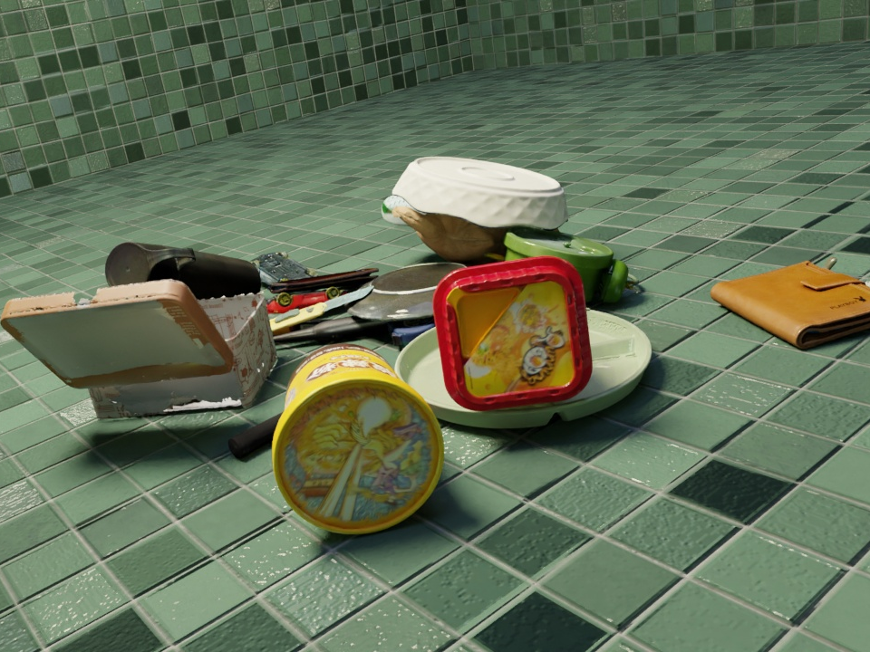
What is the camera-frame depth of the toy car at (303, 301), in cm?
102.2
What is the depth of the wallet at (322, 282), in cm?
105.7
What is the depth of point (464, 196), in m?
0.954
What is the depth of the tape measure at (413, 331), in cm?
88.6
